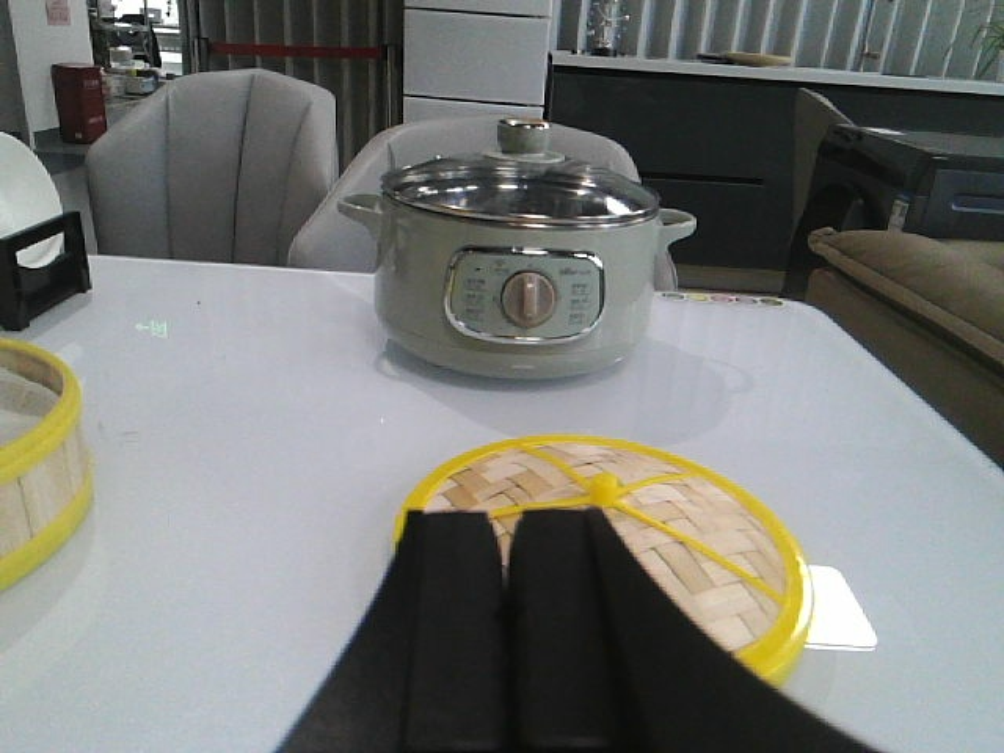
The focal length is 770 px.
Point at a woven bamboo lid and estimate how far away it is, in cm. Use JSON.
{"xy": [716, 549], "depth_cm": 39.3}
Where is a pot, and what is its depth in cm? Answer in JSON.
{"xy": [521, 258], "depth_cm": 56.3}
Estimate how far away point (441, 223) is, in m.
0.573
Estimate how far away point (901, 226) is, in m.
1.758
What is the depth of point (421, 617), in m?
0.093
